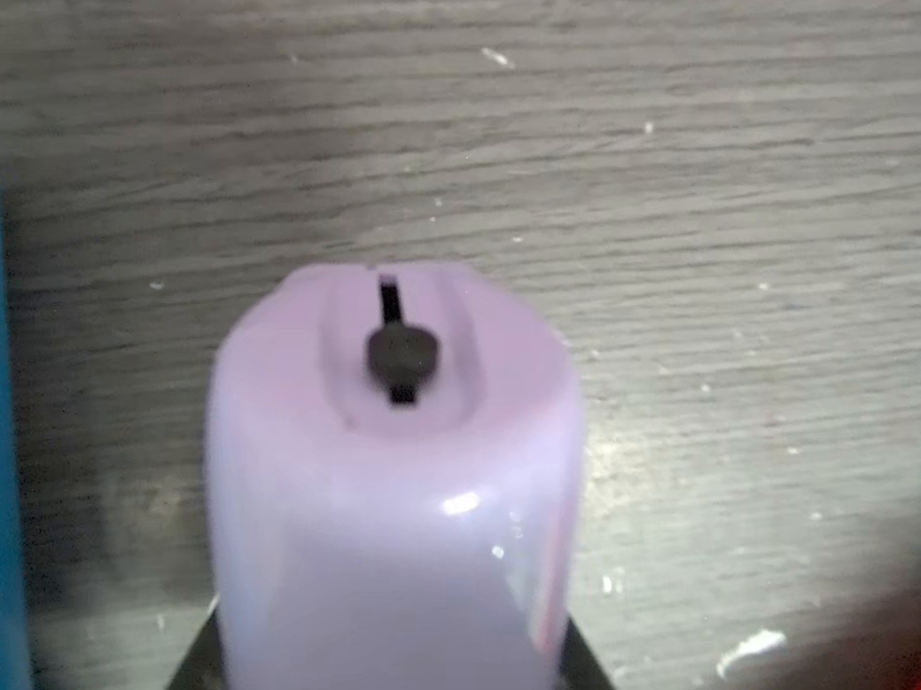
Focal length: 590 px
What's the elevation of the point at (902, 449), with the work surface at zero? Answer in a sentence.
It's 0.0 centimeters up.
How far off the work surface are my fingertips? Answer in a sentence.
I'd estimate 1.5 centimeters.
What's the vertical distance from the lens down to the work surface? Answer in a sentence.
It's 10.1 centimeters up.
